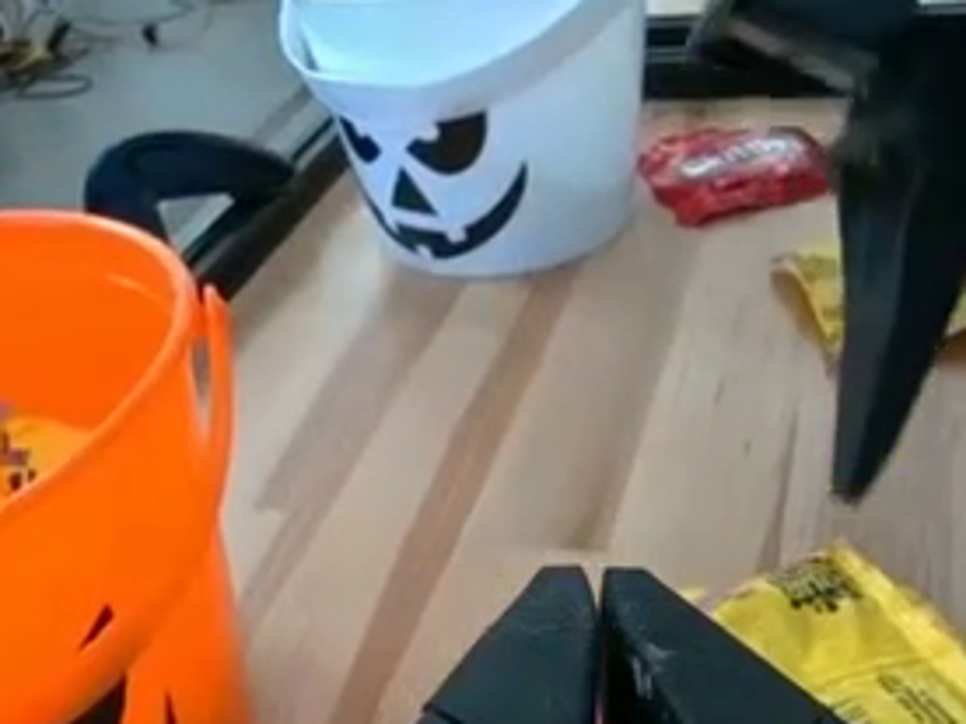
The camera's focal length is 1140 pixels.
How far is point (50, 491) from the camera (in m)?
0.18
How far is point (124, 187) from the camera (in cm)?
50.5
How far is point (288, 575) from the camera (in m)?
0.33
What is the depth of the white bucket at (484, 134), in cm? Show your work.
Physical size ≈ 12.5 cm
Opposite edges: (309, 83), (642, 83)
Size in pixels = 642 - 309 = 333 px
Depth = focal length × physical size / size in pixels = 1140 × 12.5 / 333 = 42.8 cm
